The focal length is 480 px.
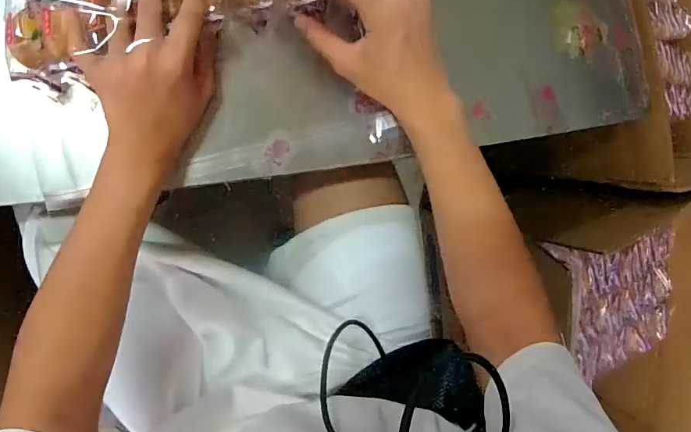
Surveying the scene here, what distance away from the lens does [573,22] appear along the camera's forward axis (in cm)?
49.2

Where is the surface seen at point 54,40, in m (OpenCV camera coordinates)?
(-0.235, -0.138, 0.320)

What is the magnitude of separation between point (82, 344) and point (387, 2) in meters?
0.338

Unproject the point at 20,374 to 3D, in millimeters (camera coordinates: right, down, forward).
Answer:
(-223, 126, 275)

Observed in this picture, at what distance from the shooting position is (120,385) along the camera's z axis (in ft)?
1.573

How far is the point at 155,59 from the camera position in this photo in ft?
1.047

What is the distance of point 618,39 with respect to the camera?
508 mm

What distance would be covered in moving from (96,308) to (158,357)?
0.193 meters

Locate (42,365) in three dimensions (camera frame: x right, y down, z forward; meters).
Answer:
(-0.204, 0.115, 0.279)

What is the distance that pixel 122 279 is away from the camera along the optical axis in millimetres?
334

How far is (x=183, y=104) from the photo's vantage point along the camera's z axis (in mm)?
348

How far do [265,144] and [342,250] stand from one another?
16.2cm

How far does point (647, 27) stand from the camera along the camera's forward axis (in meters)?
0.524

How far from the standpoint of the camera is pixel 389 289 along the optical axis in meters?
0.514

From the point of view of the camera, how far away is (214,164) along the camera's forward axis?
42.6 cm
